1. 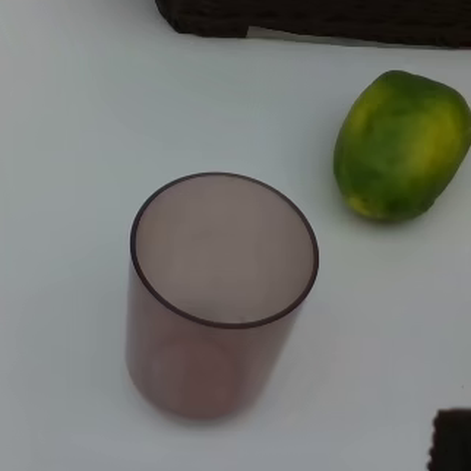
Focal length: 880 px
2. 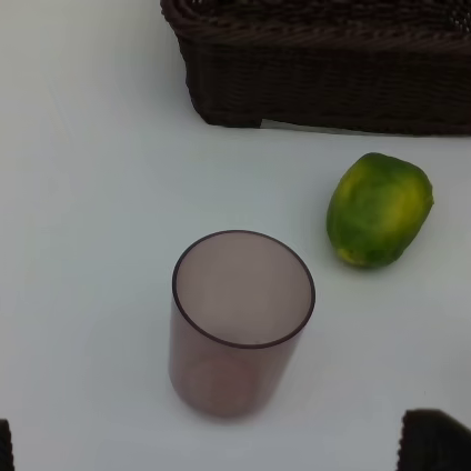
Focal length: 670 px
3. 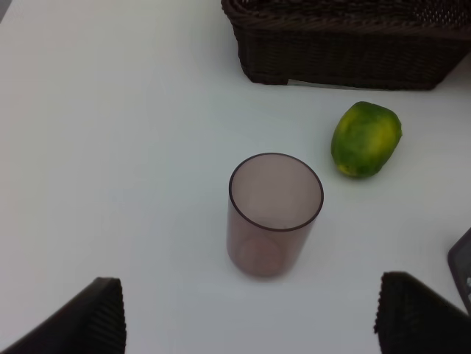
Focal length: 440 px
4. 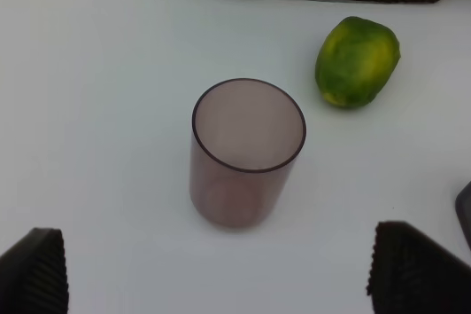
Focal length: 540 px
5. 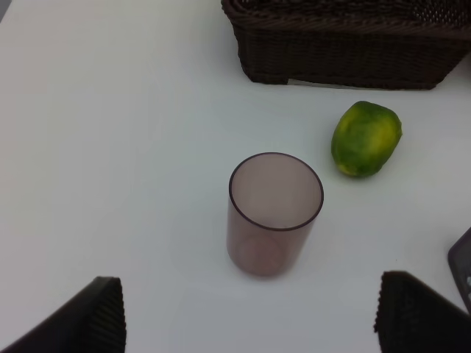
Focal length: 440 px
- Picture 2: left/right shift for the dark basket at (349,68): right: 0.112m
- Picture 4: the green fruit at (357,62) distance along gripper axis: 0.306m
